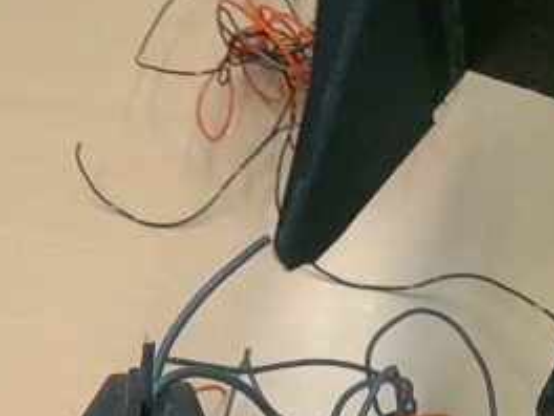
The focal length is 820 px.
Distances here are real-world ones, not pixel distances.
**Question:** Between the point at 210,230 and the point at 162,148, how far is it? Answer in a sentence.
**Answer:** The Euclidean distance from the point at 162,148 to the point at 210,230 measures 5.7 centimetres.

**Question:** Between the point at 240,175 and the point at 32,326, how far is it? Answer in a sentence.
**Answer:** The Euclidean distance from the point at 32,326 to the point at 240,175 measures 12.2 centimetres.

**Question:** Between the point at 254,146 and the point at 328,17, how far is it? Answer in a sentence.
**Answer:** The Euclidean distance from the point at 328,17 to the point at 254,146 measures 22.2 centimetres.

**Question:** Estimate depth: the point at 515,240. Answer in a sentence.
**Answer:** The estimated depth of the point at 515,240 from the camera is 36.3 centimetres.

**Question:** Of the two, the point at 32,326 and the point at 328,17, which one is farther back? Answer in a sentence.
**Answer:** Between the point at 328,17 and the point at 32,326, the one that lies farther from the camera is the point at 32,326.

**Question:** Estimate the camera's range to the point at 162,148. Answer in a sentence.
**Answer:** Looking through the camera, the point at 162,148 is about 41.7 centimetres away.

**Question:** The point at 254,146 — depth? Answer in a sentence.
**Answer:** From where the picture was taken, the point at 254,146 is about 41.0 centimetres away.

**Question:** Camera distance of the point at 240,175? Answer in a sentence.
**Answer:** Seen from the camera, the point at 240,175 lies at a depth of 40.1 centimetres.

